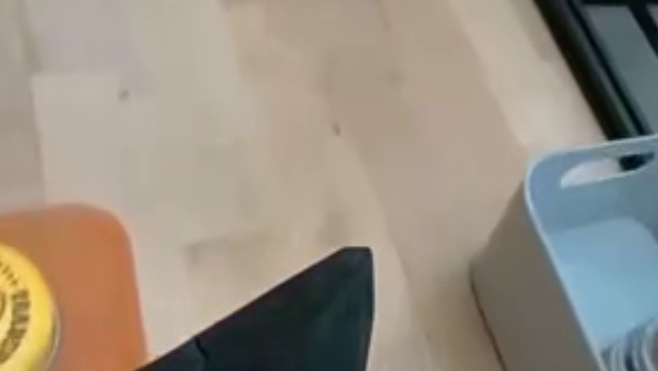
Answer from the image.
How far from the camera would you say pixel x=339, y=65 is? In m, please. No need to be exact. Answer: 0.42 m
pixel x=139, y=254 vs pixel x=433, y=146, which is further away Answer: Pixel x=433, y=146
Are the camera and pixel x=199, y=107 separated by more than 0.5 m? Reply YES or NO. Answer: NO
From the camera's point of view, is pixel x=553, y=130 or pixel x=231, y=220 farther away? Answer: Pixel x=553, y=130
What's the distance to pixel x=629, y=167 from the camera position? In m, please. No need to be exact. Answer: 0.38 m
